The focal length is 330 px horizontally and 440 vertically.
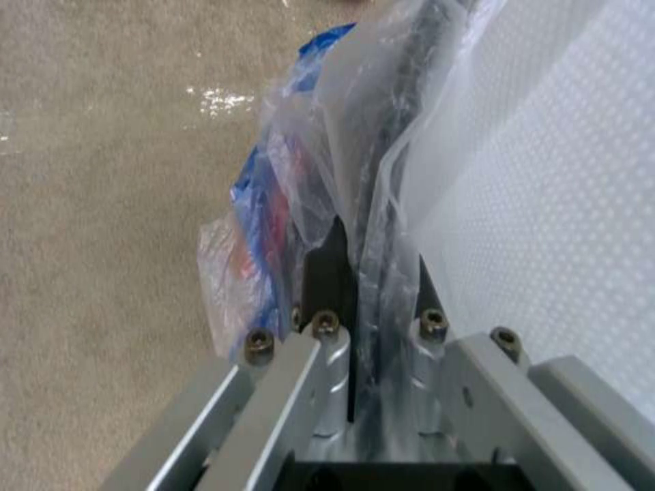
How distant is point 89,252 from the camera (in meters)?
0.38

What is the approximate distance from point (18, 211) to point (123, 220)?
0.10 metres

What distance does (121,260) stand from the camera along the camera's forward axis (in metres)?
0.40

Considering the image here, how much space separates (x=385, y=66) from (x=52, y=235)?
409 mm

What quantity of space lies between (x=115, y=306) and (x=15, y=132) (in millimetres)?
173

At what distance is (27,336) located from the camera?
35.4cm

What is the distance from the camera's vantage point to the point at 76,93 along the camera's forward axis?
38.3 centimetres

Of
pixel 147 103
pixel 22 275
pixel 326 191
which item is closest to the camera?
pixel 326 191

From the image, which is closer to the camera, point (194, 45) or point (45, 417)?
point (45, 417)

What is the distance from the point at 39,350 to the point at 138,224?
14.1cm

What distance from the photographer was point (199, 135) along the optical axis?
438 millimetres

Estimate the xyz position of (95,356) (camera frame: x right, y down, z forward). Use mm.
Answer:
(-264, 96, 379)

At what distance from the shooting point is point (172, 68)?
42.7 centimetres

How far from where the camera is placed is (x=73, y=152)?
379 mm

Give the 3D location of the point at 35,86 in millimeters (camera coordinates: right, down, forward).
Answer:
(-322, -133, 368)

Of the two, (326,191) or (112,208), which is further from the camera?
(112,208)

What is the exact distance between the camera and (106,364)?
1.259 feet

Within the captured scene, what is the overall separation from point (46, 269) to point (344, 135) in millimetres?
396

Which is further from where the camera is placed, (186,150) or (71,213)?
(186,150)

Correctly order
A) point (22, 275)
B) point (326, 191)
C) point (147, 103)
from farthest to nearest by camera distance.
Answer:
point (147, 103) > point (22, 275) > point (326, 191)

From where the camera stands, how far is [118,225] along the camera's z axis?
395 millimetres

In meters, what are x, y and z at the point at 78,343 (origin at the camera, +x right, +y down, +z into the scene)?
(-0.279, 0.083, 0.373)

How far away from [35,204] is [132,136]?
0.370ft
